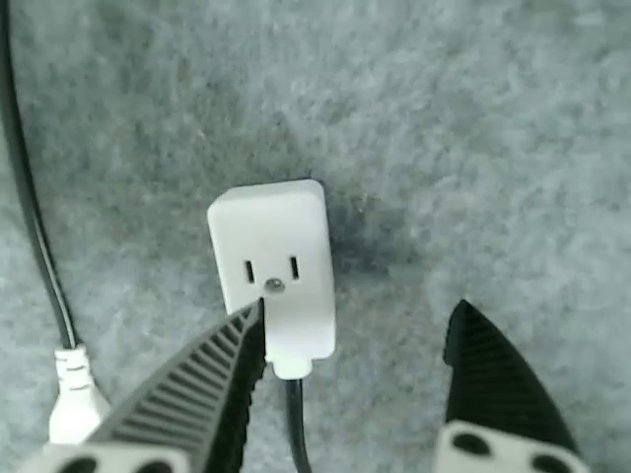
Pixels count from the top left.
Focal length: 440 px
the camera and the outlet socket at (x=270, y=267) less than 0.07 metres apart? no
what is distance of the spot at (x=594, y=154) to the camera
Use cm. around 12.4 centimetres
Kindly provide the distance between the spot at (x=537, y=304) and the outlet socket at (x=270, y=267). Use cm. around 8.5 centimetres
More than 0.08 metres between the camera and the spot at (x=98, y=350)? yes
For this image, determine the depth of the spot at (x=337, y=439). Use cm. around 16.1 centimetres
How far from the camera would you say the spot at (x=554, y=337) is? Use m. around 0.144 metres
